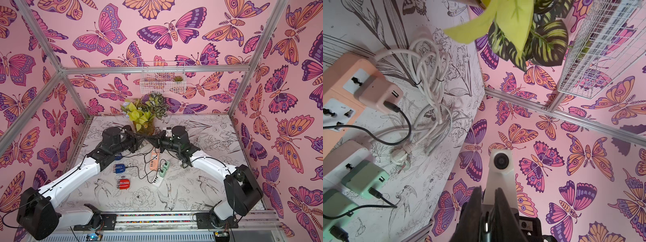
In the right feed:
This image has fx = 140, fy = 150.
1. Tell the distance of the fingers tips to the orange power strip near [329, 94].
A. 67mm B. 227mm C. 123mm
B.
